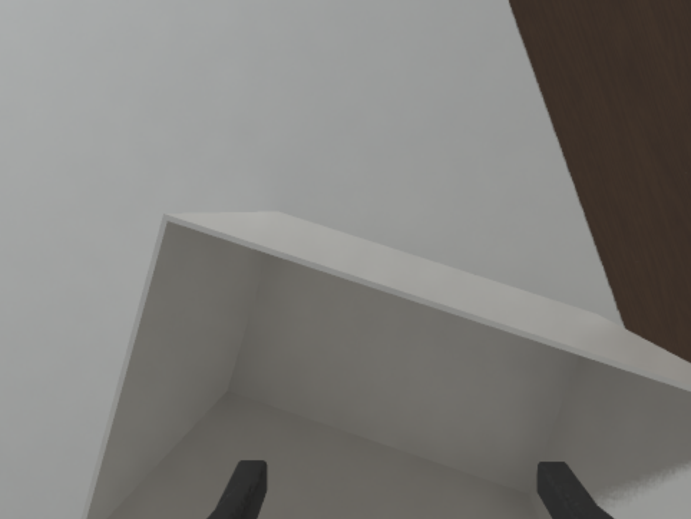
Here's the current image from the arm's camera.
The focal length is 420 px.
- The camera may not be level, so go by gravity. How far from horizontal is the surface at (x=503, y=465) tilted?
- ~0 deg.
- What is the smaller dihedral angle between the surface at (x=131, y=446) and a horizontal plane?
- ~90 deg.
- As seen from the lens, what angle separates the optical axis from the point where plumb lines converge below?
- ~10 deg.
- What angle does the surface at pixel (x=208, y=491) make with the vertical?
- ~0 deg.
